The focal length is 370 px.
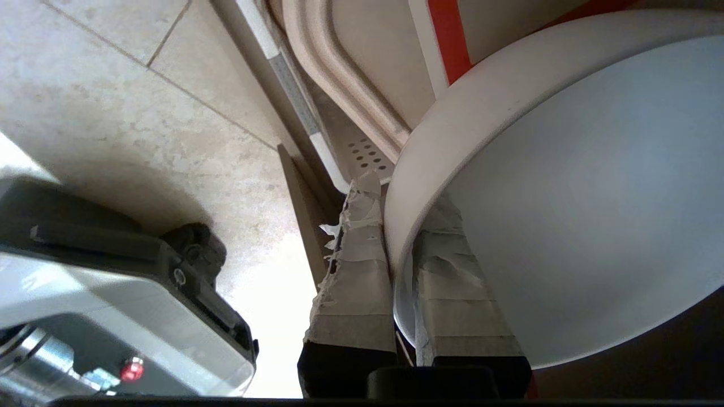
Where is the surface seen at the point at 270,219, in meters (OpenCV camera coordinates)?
(-0.170, 0.016, 0.696)

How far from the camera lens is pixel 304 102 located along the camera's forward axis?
323 mm

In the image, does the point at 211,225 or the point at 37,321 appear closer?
the point at 37,321

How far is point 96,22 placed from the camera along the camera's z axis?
45.7 centimetres

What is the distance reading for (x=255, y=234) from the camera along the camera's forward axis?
70.4 cm

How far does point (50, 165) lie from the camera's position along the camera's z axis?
52.2cm

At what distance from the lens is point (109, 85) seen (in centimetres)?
49.6

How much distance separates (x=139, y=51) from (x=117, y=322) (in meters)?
0.348

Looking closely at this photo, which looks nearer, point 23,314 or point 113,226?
point 23,314

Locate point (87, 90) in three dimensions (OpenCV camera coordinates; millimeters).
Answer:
(-369, -164, 491)

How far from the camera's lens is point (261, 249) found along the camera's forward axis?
72.4 cm

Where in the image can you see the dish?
(566, 186)

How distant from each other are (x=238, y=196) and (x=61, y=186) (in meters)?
0.252

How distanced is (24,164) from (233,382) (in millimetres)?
430

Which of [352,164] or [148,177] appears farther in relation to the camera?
[148,177]

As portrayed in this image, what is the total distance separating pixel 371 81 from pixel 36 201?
1.630 ft

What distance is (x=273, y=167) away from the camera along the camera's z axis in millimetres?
638

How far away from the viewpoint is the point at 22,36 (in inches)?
17.46
